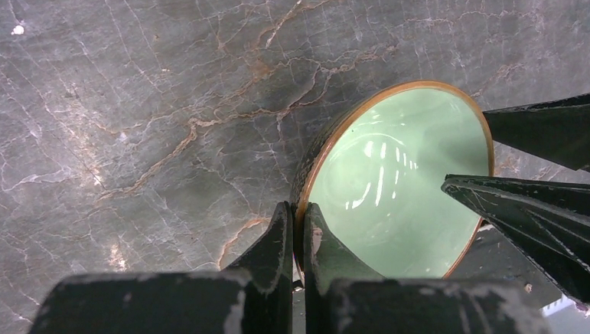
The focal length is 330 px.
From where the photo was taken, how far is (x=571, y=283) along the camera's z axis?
5.69 inches

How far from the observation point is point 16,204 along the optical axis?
0.15m

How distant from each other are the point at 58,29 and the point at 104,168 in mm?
65

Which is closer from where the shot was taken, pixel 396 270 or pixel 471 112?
pixel 471 112

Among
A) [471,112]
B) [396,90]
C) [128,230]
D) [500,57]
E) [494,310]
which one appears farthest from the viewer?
[500,57]

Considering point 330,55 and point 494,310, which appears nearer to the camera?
point 494,310

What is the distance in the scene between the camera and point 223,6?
16.9 centimetres

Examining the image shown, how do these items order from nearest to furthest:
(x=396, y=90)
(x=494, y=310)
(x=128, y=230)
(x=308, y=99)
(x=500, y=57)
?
(x=494, y=310) → (x=396, y=90) → (x=128, y=230) → (x=308, y=99) → (x=500, y=57)

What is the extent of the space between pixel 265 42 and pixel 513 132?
0.14m

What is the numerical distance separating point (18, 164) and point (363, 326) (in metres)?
0.18

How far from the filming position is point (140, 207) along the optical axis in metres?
0.17

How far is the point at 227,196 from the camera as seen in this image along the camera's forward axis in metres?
0.19

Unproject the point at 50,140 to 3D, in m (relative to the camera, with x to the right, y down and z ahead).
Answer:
(-0.113, -0.012, 0.155)

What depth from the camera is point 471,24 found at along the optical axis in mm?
227

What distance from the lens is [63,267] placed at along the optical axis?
0.550ft

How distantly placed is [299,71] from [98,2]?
10.1 centimetres

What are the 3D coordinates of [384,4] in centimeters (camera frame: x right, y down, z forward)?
(5.5, -9.9, 20.1)

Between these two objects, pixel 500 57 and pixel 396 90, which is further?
pixel 500 57

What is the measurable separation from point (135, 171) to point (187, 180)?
2.6 cm

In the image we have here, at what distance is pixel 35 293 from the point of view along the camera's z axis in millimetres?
166

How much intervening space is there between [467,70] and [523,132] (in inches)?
3.36

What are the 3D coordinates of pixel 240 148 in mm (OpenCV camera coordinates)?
(-30, -10, 188)

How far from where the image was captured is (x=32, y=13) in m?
0.14
